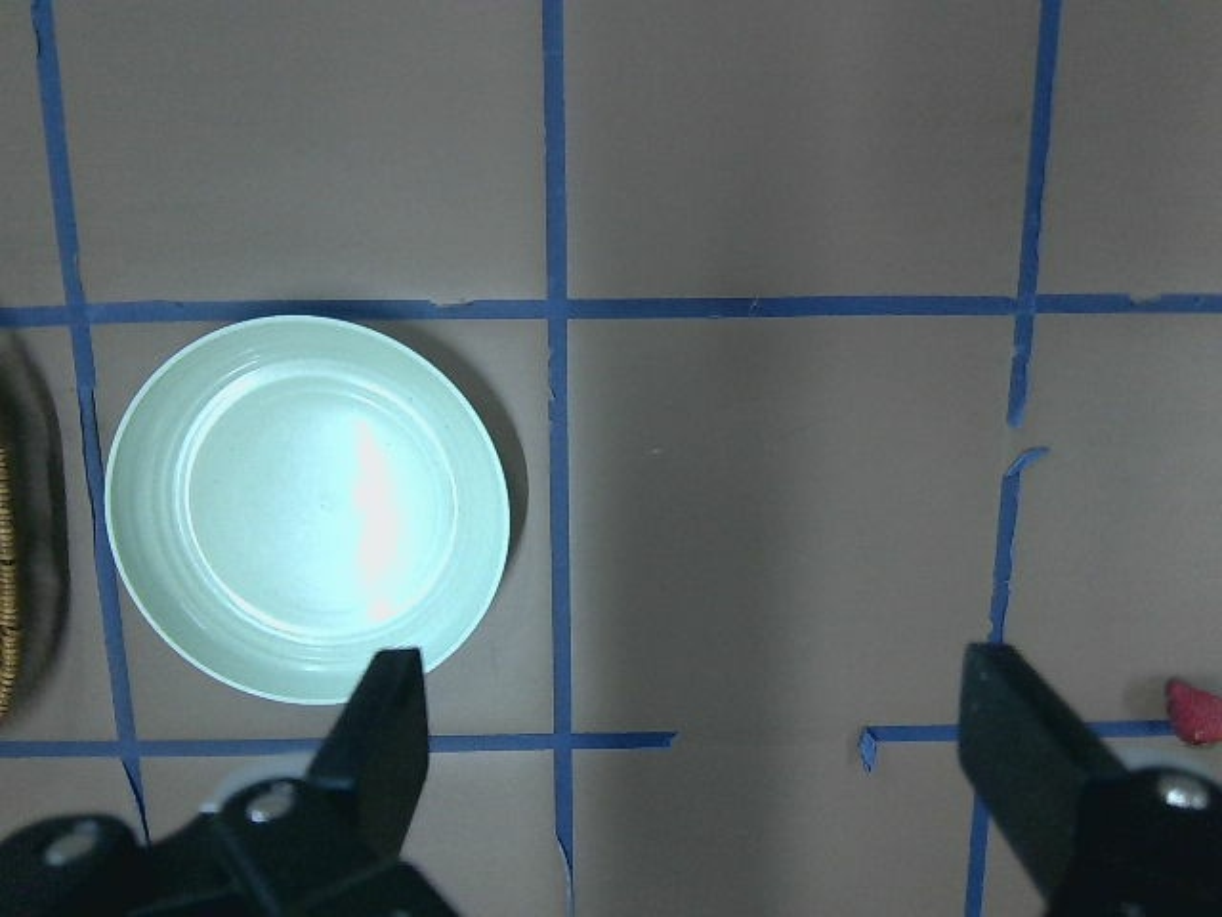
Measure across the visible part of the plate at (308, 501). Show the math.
Physical size ≈ 19.8 cm
Edges: (120, 575), (489, 437)
Size in the image = √((489 − 120)² + (575 − 437)²) = 394 px
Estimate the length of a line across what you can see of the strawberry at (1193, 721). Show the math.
Physical size ≈ 3.1 cm
Edges: (1193, 686), (1193, 744)
Size in the image = 744 − 686 = 58 px
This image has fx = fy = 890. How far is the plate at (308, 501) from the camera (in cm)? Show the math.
Distance = focal length × physical size ÷ size in the image = 890 × 19.8 ÷ 394 = 44.7 cm
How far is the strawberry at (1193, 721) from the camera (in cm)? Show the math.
Distance = focal length × physical size ÷ size in the image = 890 × 3.1 ÷ 58 = 47.6 cm
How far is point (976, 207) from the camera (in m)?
0.452
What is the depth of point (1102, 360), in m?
0.468
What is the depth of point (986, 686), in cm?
13.6
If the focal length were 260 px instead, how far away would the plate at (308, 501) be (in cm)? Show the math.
Distance = focal length × physical size ÷ size in the image = 260 × 19.8 ÷ 394 = 13.1 cm
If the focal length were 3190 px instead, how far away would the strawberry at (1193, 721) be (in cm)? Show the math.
Distance = focal length × physical size ÷ size in the image = 3190 × 3.1 ÷ 58 = 170.5 cm
